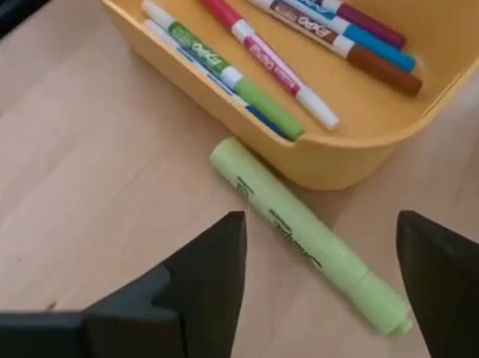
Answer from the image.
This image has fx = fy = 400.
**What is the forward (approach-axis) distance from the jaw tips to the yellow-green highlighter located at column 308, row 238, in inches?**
2.7in

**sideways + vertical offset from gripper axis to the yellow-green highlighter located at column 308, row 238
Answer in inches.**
0.1in to the right / 1.6in down

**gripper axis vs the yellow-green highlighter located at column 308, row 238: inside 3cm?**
no

